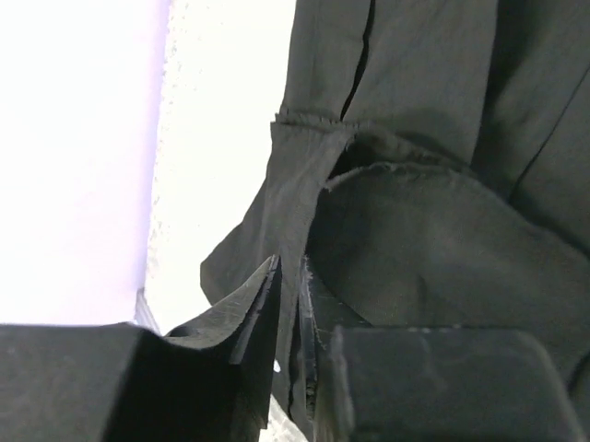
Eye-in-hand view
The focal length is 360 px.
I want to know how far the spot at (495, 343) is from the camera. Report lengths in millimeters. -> 33 millimeters
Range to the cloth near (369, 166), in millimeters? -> 196 millimeters
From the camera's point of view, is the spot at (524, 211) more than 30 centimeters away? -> No
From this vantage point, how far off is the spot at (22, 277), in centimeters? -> 58.5 centimeters
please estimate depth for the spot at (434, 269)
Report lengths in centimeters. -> 18.7 centimeters
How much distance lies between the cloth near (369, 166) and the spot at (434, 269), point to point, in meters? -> 0.064 meters
